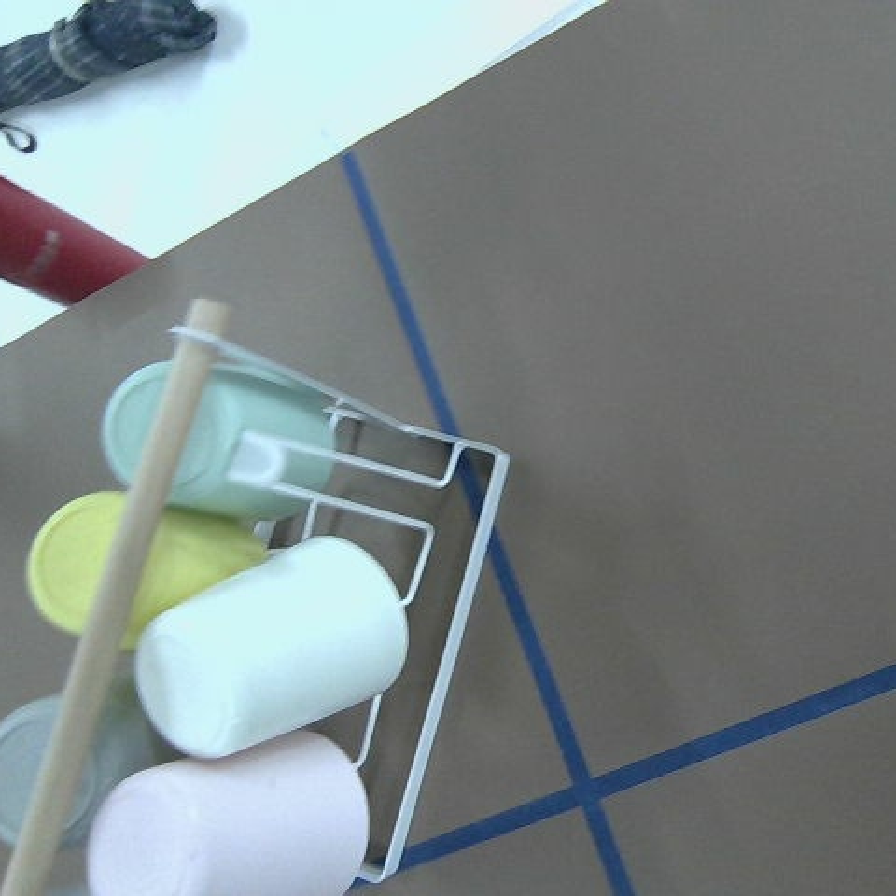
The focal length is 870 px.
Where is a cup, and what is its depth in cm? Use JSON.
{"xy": [292, 643], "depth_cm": 32.5}
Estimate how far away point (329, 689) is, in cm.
33.9
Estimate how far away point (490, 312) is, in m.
0.485
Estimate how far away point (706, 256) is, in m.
0.454
